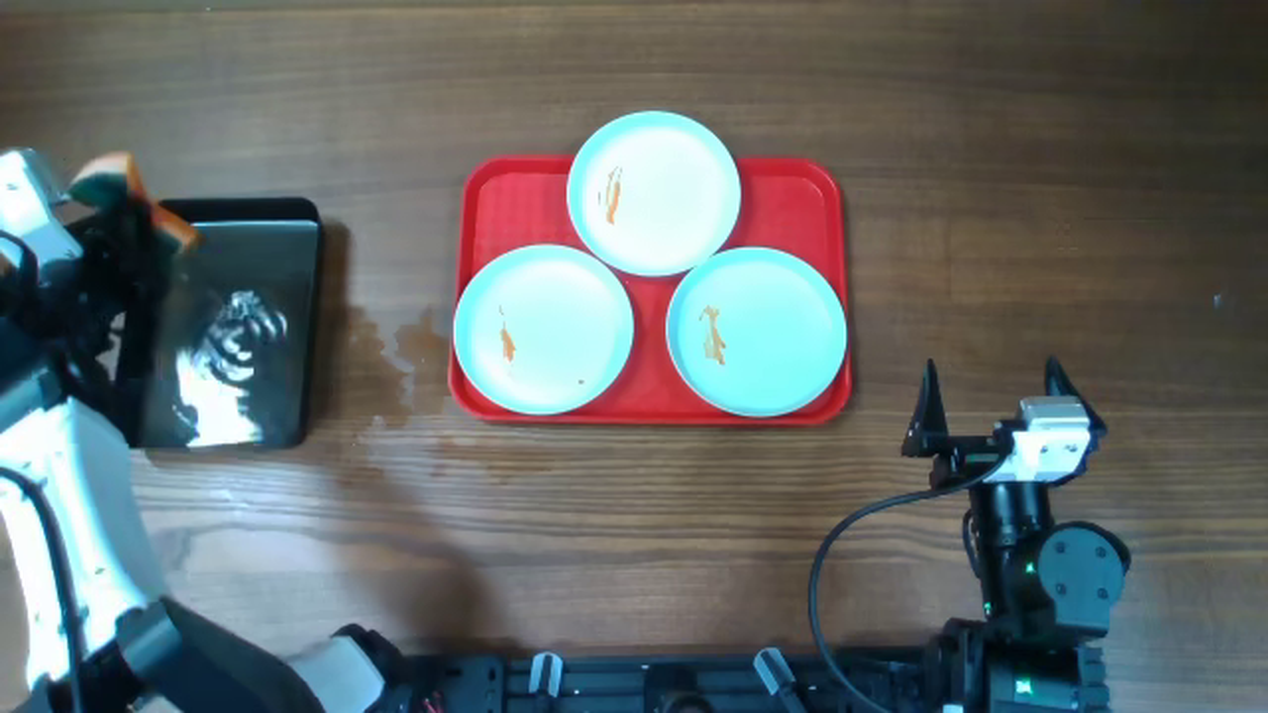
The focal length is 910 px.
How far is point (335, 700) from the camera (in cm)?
59.1
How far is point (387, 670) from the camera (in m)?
0.707
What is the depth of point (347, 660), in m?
0.657
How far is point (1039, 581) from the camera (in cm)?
59.4
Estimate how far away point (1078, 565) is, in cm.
59.0
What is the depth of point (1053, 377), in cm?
73.3
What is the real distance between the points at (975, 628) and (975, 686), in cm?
3.9
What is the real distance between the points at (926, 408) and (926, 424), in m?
0.016
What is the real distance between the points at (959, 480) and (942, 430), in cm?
5.0
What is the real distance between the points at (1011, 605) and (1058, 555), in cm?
8.0
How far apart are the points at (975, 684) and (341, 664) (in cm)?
45.0
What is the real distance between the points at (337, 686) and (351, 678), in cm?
3.1
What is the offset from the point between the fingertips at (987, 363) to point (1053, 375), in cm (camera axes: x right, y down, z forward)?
4.8, 1.0, -1.4
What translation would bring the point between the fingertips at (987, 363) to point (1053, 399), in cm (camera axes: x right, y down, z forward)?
5.2, 2.9, -0.5
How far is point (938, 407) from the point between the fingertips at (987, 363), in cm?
7.4
